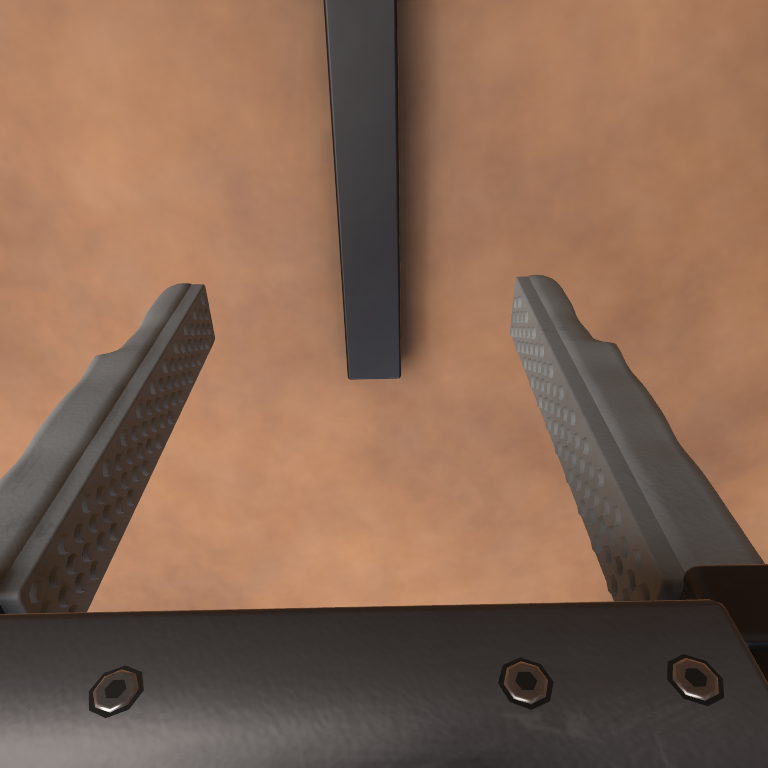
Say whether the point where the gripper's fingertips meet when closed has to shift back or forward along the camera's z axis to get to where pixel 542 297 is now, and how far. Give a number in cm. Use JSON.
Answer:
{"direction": "back", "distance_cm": 1.8}

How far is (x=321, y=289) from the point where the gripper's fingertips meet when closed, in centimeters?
23.4

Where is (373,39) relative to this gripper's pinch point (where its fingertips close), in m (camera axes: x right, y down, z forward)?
(0.001, -0.146, 0.132)

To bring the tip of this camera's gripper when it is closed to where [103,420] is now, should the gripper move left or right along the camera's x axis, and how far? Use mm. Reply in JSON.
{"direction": "left", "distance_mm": 44}

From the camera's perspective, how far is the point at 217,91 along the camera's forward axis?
33.3 centimetres

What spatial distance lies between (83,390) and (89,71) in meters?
0.28

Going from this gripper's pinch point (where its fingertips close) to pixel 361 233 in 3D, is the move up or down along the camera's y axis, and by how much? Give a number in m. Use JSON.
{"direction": "up", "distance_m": 0.065}

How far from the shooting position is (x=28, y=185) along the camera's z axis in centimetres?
35.9

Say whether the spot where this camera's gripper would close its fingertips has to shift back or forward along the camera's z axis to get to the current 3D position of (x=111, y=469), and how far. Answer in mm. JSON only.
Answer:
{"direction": "back", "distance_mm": 63}

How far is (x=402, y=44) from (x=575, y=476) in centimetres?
28.7

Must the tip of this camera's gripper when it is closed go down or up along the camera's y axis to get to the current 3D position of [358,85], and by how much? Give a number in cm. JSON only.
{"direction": "up", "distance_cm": 12.9}

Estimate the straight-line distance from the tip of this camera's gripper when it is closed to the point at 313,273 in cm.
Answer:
23.1

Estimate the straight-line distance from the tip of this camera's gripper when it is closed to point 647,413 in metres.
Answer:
0.08

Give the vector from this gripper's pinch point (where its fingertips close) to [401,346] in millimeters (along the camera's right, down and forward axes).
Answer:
(18, -5, 251)

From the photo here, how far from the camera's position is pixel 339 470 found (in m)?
0.48

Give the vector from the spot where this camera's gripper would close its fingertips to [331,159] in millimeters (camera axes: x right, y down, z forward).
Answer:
(-24, -108, 185)

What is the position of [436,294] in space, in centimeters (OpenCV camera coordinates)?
(3.4, -5.8, 39.8)

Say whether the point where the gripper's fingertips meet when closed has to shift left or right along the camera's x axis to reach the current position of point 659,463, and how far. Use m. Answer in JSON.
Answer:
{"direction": "right", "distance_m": 0.049}

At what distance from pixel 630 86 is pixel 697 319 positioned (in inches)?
6.24

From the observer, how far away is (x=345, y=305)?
1.227ft
